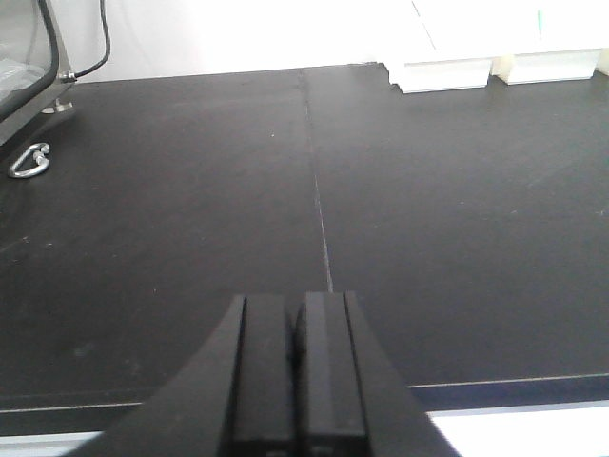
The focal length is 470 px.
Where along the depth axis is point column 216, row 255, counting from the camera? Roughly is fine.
40cm
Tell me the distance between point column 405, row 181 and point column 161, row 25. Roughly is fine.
62cm
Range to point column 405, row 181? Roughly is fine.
49cm
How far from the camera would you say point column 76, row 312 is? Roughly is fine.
35cm
